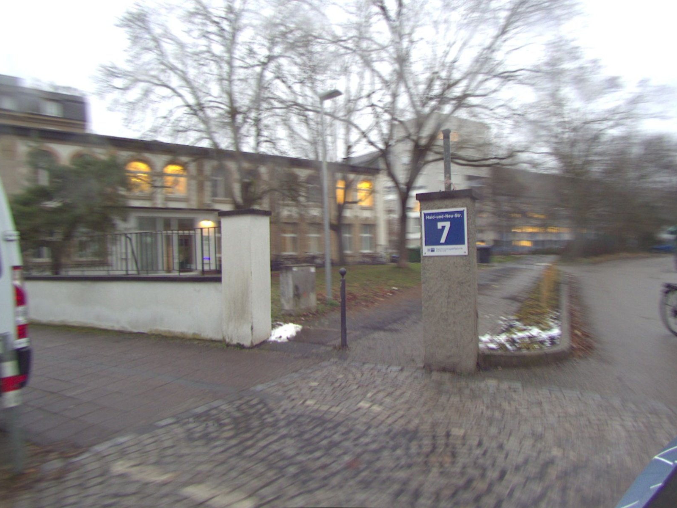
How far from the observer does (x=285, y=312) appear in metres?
8.14

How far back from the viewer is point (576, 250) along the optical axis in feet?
91.9

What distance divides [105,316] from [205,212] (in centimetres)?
1774

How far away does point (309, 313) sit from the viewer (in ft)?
27.1

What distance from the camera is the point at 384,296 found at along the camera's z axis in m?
10.9

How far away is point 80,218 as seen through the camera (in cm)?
1684

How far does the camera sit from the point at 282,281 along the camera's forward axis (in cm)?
818

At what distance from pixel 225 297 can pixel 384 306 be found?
4.05 m

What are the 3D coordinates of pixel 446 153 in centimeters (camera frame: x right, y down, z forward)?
(124, -111, 486)

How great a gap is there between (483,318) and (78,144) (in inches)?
938

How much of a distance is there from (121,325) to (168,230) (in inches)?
682

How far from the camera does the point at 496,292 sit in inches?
426

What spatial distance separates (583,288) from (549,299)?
14.0 feet

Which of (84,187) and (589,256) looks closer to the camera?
(84,187)

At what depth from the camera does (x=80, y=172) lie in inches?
695

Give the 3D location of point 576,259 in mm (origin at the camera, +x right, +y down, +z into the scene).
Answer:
(15621, 338, 27903)

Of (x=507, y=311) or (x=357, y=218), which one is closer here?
(x=507, y=311)

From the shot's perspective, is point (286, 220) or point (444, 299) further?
point (286, 220)

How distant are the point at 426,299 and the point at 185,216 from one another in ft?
71.8

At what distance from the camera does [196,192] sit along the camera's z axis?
2634cm

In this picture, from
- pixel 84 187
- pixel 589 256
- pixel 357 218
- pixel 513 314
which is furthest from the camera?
pixel 357 218

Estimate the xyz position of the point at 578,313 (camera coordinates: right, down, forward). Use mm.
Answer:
(4377, 1037, 7768)

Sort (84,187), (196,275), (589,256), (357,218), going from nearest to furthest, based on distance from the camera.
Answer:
(196,275)
(84,187)
(589,256)
(357,218)
